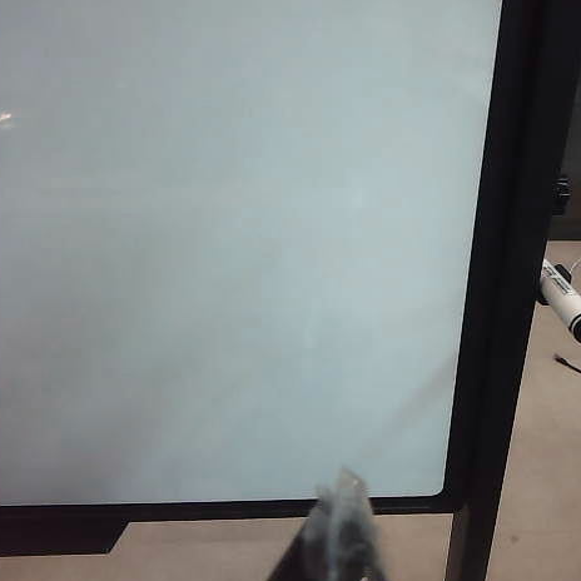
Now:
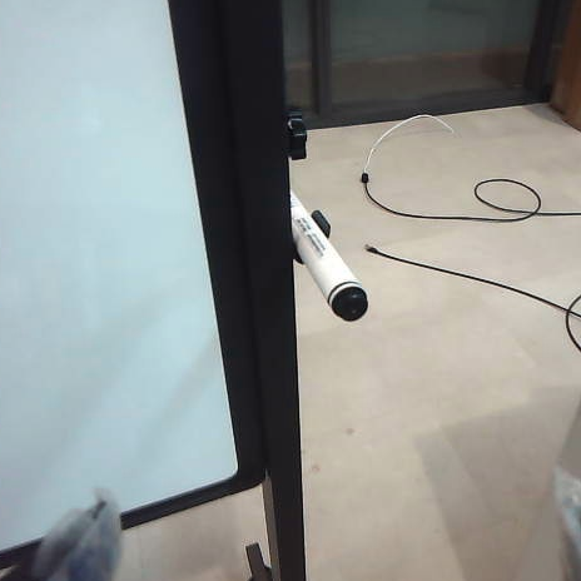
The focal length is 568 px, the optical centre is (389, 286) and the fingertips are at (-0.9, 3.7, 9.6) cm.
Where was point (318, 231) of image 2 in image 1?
[562, 277]
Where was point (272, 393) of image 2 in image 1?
[489, 419]
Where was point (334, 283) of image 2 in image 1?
[577, 312]
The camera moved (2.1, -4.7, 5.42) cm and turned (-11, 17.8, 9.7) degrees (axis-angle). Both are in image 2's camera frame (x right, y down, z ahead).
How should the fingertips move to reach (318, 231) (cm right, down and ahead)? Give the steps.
Same point in image 1: (562, 277)
Lens distortion: small
Without the rotation = (562, 277) rotated by (11, -17.8, -9.7) degrees = (370, 155)
Disparity in y = 155 - 231 = -76 px
Pixels from centre = 155 - 286 = -131 px
Depth = (focal length * move down - pixels from centre * move ahead) / disparity = (568 * (-4.7) - (-131) * 5.42) / (-76) = (-2669.6 - (-710.02)) / (-76) = -1959.58 / (-76) = 25.8 cm
Right of the camera = (x - centre x) * depth / focal length = (318 - 389) * 25.8 / 568 = -3.2 cm
Down from the camera = (y - centre y) * depth / focal length = (231 - 286) * 25.8 / 568 = -2.5 cm
From the fingertips = (right, down, depth) - fingertips = (-3.2, -2.5, 25.8) - (-0.9, 3.7, 9.6) = (-2.3, -6.2, 16.2) cm
Is that point where the fingertips would close? no
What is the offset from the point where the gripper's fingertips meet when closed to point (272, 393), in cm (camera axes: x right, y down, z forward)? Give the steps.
Same point in image 1: (489, 419)
Lens distortion: small
Without the rotation = (489, 419) rotated by (11, -17.8, -9.7) degrees = (322, 303)
Disparity in y = 303 - 393 = -90 px
Pixels from centre = 303 - 286 = 17 px
Depth = (focal length * move down - pixels from centre * move ahead) / disparity = (568 * (-4.7) - 17 * 5.42) / (-90) = (-2669.6 - 92.14) / (-90) = -2761.74 / (-90) = 30.7 cm
Right of the camera = (x - centre x) * depth / focal length = (272 - 389) * 30.7 / 568 = -6.3 cm
Down from the camera = (y - centre y) * depth / focal length = (393 - 286) * 30.7 / 568 = 5.8 cm
From the fingertips = (right, down, depth) - fingertips = (-6.3, 5.8, 30.7) - (-0.9, 3.7, 9.6) = (-5.4, 2.1, 21.1) cm
Is that point where the fingertips would close? no
